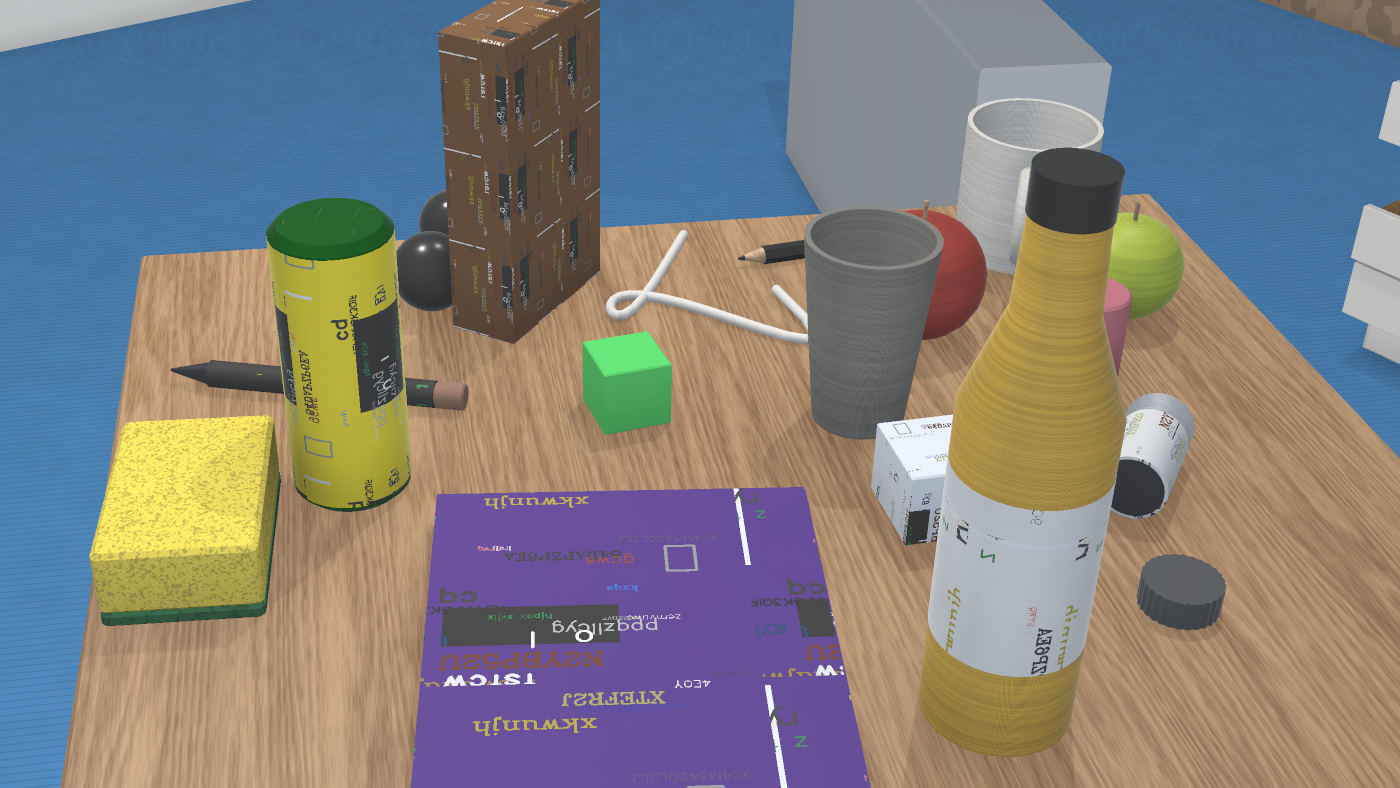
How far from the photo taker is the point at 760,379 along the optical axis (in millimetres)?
895

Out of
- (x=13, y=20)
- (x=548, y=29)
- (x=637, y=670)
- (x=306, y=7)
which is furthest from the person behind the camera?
(x=306, y=7)

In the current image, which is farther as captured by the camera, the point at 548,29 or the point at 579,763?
the point at 548,29

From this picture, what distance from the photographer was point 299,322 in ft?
2.41

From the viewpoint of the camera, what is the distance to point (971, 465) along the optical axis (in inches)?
24.06

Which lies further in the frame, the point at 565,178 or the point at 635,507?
the point at 565,178

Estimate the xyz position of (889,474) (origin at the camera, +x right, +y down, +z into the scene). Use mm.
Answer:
(85, 36, 787)

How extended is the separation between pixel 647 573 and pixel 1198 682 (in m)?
0.23

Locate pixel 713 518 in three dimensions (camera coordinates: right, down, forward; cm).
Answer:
(0.6, 5.5, 76.9)

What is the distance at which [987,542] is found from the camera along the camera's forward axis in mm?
619

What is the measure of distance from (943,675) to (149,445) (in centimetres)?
35.7

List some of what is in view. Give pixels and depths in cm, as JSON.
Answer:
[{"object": "cube", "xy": [627, 382], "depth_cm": 83.5}, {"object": "sponge", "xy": [188, 521], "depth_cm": 71.7}]

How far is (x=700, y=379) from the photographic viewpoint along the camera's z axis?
2.929ft

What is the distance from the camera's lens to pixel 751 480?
2.682 ft

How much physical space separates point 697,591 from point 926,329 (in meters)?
0.25

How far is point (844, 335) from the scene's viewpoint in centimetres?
81.5

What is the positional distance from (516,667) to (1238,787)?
0.909 ft

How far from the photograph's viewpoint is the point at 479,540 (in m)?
0.75
